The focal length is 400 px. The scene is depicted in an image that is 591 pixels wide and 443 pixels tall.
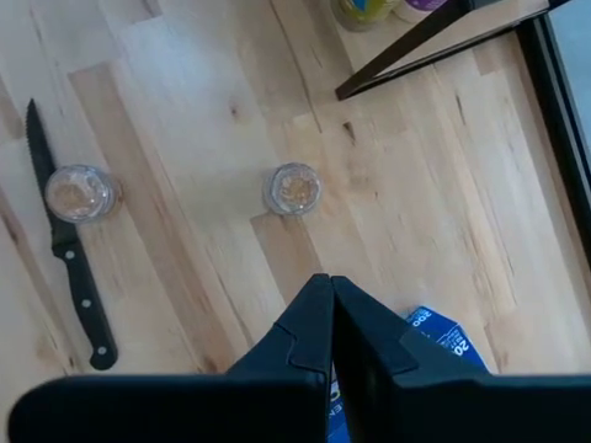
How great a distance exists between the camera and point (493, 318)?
0.403 m

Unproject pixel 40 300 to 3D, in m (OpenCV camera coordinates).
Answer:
(-0.199, 0.062, 0.307)

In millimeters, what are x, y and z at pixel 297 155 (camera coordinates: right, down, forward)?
(2, -58, 349)

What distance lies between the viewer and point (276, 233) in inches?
13.69

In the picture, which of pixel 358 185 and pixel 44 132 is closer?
pixel 44 132

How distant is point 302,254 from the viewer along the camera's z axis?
354 mm

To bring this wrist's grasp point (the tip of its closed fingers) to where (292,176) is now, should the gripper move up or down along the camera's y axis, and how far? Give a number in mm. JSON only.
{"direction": "up", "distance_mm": 52}

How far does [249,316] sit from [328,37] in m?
0.254

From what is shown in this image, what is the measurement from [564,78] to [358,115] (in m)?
0.211

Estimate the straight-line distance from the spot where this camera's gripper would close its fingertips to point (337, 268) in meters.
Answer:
0.256

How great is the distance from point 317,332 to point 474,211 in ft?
1.201

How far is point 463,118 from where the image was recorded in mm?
386

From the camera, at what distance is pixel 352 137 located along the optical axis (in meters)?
0.360

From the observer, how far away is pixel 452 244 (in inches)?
15.29

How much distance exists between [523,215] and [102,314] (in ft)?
1.327

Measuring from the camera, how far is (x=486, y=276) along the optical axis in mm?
399

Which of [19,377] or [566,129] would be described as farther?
[566,129]

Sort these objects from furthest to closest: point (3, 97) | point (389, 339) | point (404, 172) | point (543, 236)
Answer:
point (543, 236)
point (404, 172)
point (3, 97)
point (389, 339)

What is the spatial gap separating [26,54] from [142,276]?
0.190 m

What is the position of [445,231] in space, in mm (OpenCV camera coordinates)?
(145, 10, 386)

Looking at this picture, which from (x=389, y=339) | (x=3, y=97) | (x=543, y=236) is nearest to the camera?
(x=389, y=339)

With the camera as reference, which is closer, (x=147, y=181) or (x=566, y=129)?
(x=147, y=181)

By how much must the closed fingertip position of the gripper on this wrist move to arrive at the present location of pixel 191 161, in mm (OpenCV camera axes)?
(-96, -68, 219)

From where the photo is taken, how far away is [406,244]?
0.377m

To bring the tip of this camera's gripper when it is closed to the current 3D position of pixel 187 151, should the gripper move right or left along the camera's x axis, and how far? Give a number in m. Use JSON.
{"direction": "left", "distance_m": 0.098}

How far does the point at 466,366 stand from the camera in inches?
2.40

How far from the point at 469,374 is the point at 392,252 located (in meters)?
0.325
